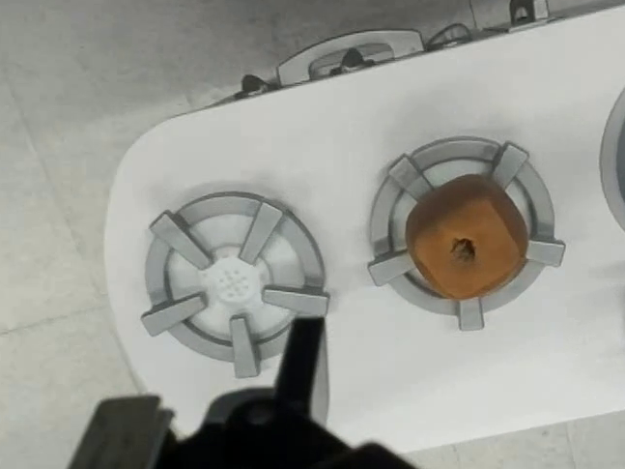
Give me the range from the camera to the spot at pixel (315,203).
about 51.9 centimetres
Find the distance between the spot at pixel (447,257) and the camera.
about 43.0 centimetres
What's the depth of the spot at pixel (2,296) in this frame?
about 111.6 centimetres
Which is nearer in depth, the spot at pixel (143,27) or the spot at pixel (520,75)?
the spot at pixel (520,75)
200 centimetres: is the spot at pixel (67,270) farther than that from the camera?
no
